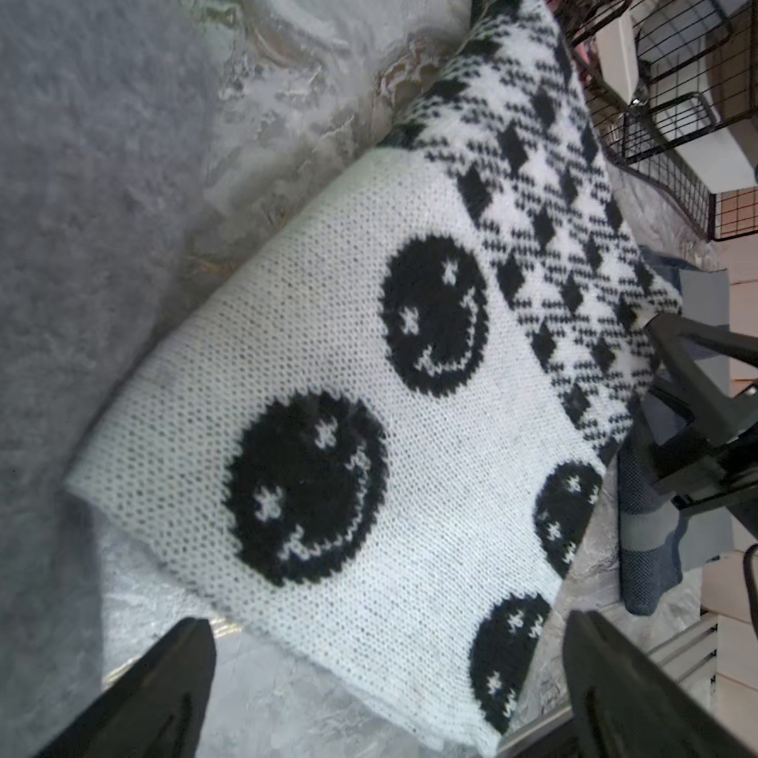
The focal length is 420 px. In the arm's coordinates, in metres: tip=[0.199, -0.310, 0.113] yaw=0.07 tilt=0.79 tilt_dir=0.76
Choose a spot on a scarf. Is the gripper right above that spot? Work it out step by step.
Scarf: at (351, 393)
Where the gripper would land: (290, 552)
Error right in the image: about 0.026 m
Error up in the image: about 0.047 m
Image right, in the arm's axes = (cos(yaw), sin(yaw)) = (cos(0.07), sin(0.07)) = (0.998, 0.070)
Image up, in the arm's axes = (-sin(yaw), cos(yaw)) = (-0.070, 0.998)
Move = error right * image right + error up * image up = 0.026 * (0.998, 0.070) + 0.047 * (-0.070, 0.998) = (0.023, 0.049) m
Goal = tip + move = (0.199, -0.310) + (0.023, 0.049) = (0.222, -0.261) m
Length of the move = sqrt(0.023^2 + 0.049^2) = 0.054 m
Lined up (within 0.02 m)? 0.054 >= 0.02, so no
